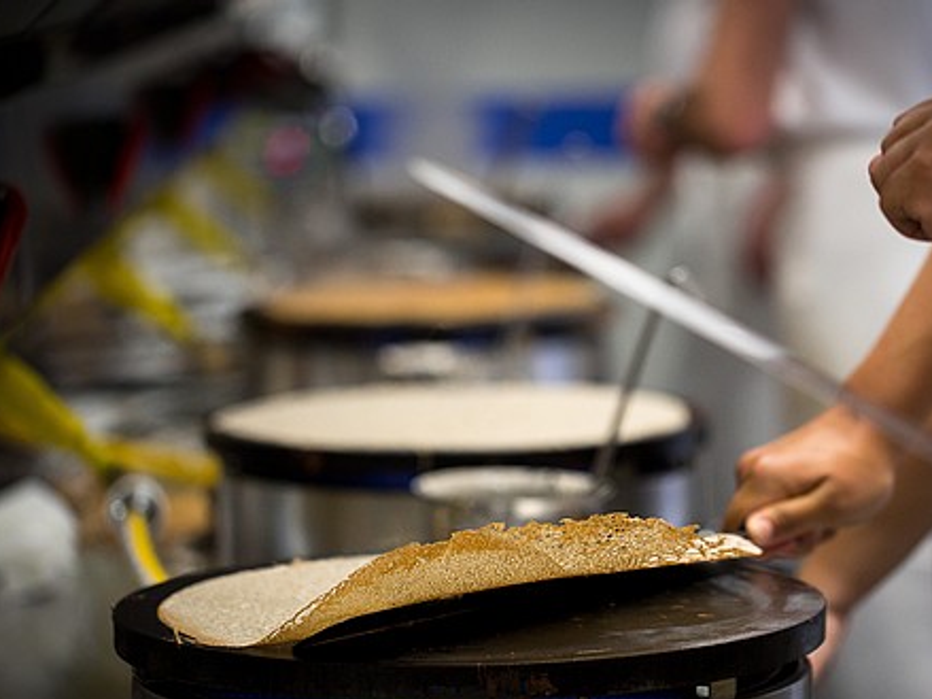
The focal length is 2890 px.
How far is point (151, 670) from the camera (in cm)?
164.5
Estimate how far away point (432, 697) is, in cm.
156.7
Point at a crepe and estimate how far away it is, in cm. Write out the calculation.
Location: (429, 574)
Edge pixels: (162, 617), (752, 544)
Span in pixels = √((752 − 162)² + (617 − 544)²) = 594 px
Real span ≈ 34.3 cm
Depth = focal length × real span ÷ span in pixels = 2890 × 34.3 ÷ 594 = 166.9 cm
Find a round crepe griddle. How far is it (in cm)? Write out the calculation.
Location: (504, 642)
Edge pixels: (128, 661), (822, 617)
Span in pixels = √((822 − 128)² + (661 − 617)²) = 695 px
Real span ≈ 39.2 cm
Depth = focal length × real span ÷ span in pixels = 2890 × 39.2 ÷ 695 = 163.0 cm
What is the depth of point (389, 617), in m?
1.646
